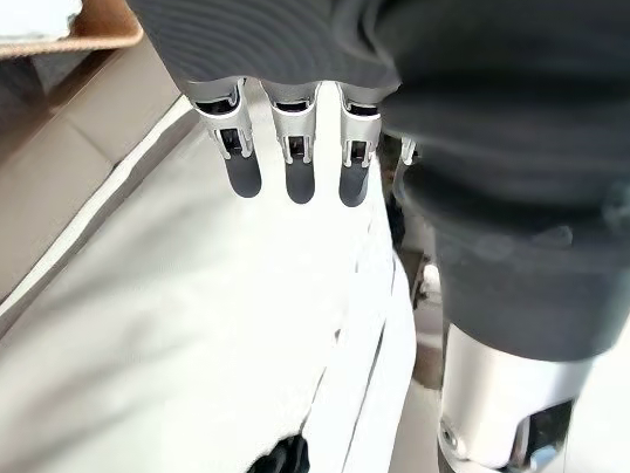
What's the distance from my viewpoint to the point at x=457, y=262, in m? 0.066 m.
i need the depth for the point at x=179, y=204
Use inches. 18.6 in.
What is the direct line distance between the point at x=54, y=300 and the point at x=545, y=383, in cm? 45.3 cm.
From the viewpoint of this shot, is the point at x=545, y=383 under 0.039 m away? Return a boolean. False
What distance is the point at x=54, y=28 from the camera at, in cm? 44.7 cm.
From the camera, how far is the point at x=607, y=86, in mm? 46 mm.
